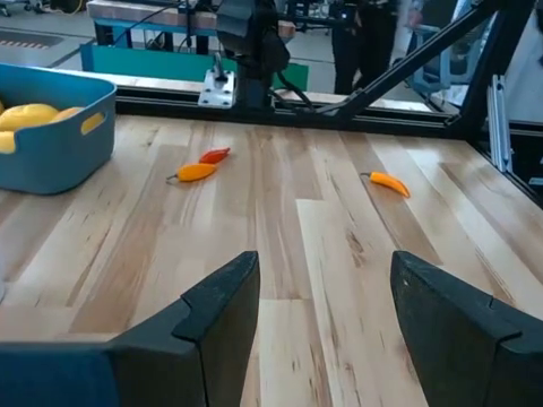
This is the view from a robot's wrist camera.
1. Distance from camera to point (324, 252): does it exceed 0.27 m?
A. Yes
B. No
A
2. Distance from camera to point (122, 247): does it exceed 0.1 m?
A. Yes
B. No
A
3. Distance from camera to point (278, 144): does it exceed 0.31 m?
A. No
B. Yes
B
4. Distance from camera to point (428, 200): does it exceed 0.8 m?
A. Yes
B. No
B
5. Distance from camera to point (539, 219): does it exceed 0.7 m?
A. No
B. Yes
A
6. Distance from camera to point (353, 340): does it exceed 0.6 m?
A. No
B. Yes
A
